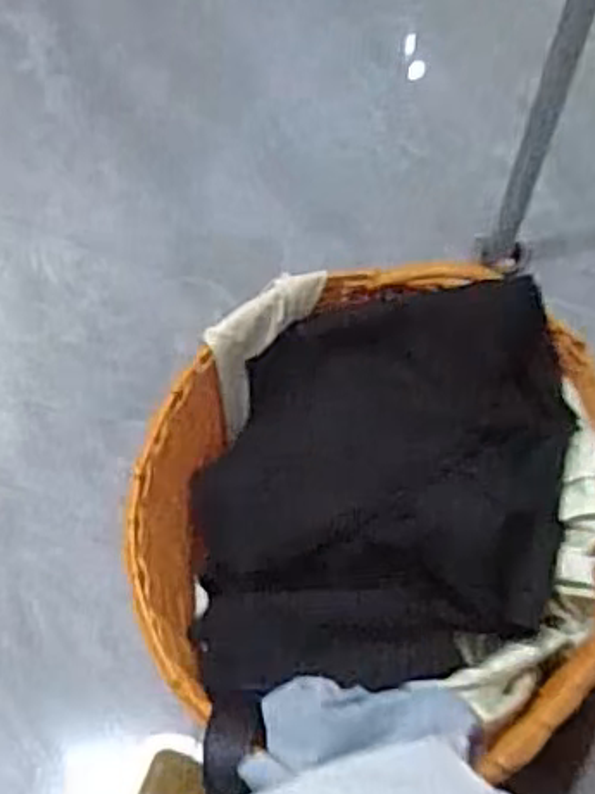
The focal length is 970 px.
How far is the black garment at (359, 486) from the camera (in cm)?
77.7
